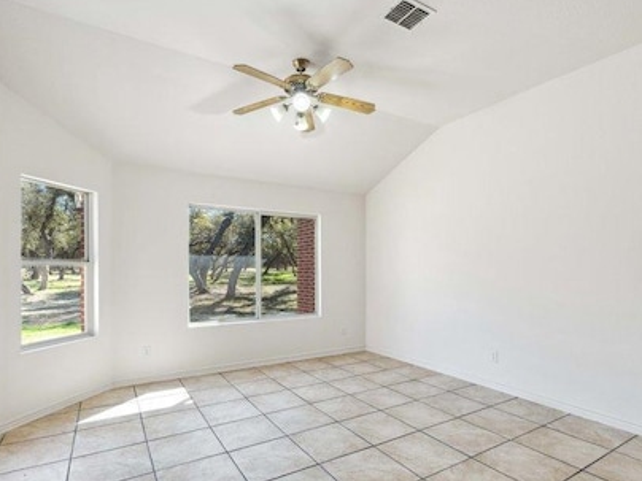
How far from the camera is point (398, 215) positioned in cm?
560

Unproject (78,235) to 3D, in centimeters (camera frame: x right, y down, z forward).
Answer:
(-262, -3, 404)

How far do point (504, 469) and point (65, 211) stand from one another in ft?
15.1

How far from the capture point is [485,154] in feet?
14.3

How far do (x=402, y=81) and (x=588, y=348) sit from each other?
119 inches

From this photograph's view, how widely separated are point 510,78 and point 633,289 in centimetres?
218

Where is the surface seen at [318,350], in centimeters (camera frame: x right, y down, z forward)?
(-4, 173, 573)

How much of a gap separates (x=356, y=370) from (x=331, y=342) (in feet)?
3.14

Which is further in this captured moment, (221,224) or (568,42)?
(221,224)

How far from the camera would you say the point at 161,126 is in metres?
3.97

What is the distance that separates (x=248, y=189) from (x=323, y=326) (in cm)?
235

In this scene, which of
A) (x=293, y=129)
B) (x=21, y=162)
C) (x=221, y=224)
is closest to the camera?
(x=21, y=162)

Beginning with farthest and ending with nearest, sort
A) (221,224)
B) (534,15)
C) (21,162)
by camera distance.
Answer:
(221,224)
(21,162)
(534,15)

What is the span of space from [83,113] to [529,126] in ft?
14.4

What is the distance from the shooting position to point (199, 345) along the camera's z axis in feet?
15.6

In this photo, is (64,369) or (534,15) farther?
(64,369)

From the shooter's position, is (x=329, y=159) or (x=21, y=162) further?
(x=329, y=159)

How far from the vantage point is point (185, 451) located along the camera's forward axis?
2.77 metres

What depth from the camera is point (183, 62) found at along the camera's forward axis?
10.7 feet

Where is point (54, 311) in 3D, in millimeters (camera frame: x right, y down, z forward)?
(-2693, 740, 3726)

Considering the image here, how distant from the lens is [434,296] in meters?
4.94

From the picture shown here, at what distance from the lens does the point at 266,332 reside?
208 inches

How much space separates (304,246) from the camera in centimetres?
599
